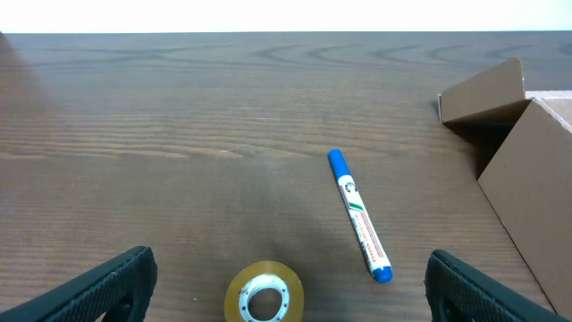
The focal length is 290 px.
Of the marker seen at x=374, y=253 and the tape roll seen at x=264, y=275, the object with the smaller distance to the gripper's fingertips is the tape roll.
The vertical direction in the picture that takes the box seen at x=525, y=179 to the tape roll seen at x=264, y=275 is down.
Horizontal side of the box seen at x=525, y=179 where the fingertips appear: left
